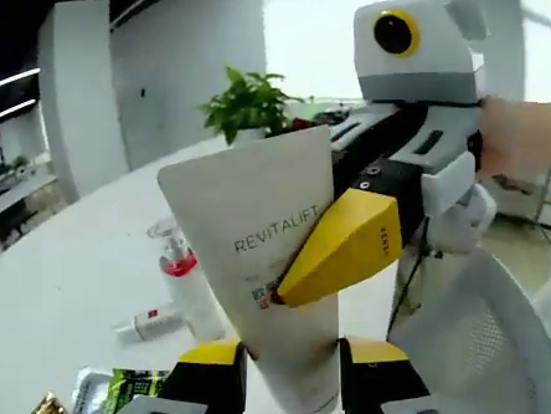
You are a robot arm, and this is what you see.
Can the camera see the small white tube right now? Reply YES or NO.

YES

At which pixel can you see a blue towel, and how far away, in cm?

not in the image

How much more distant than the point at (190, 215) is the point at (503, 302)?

7.4 centimetres

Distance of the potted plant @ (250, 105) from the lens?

94.7 centimetres

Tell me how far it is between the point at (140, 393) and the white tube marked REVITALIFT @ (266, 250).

29.7 centimetres

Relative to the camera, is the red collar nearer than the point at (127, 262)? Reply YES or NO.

YES

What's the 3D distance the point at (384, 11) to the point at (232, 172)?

12.2 centimetres

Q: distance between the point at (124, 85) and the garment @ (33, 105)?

not found

